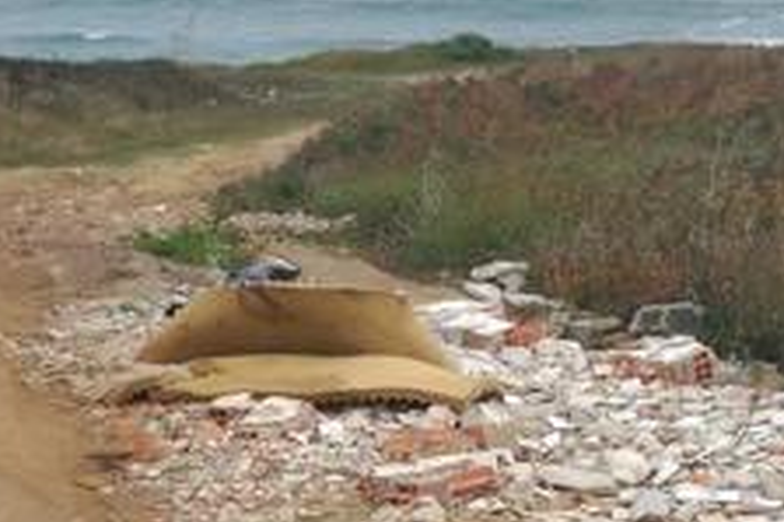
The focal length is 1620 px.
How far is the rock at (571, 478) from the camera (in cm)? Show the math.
Opposite edges: (535, 473), (619, 486)
True size ≈ 37.6 cm
Size in pixels = sqrt((619 - 535)^2 + (486 - 473)^2) = 85 px
Distance from the camera = focal length * true size / size in pixels = 1620 * 37.6 / 85 = 716.6 cm
